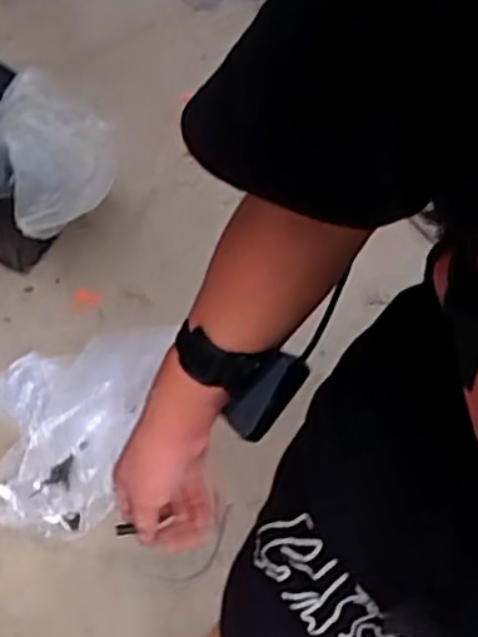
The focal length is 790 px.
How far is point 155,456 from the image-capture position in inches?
25.21

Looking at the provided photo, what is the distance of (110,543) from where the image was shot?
1.358 metres

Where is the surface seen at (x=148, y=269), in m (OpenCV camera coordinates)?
(-0.203, -0.108, 1.742)

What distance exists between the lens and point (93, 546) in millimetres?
1351

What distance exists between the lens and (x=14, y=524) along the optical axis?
1329mm

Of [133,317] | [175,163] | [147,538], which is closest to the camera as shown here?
[147,538]

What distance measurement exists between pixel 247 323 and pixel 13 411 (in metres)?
0.969

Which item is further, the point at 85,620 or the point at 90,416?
the point at 90,416

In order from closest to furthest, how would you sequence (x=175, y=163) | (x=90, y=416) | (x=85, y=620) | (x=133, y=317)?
(x=85, y=620) → (x=90, y=416) → (x=133, y=317) → (x=175, y=163)

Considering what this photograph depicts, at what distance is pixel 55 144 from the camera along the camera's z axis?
1.378 meters

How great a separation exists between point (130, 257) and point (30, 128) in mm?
444

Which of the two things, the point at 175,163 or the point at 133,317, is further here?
the point at 175,163

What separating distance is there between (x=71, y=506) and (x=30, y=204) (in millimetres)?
538

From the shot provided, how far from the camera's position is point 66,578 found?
1.322 meters

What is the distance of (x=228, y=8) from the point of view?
217.6cm

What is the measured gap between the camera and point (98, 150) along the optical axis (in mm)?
1416

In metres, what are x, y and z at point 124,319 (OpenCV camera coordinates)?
(-0.238, 0.003, 1.616)

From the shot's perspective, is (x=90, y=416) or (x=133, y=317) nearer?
(x=90, y=416)

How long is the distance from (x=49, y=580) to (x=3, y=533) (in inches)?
4.44

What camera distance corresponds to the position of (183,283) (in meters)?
1.772

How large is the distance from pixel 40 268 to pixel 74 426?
0.387 meters

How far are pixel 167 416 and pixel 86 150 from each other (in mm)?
896

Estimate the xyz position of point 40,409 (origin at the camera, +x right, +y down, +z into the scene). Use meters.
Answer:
(-0.362, 0.167, 1.404)
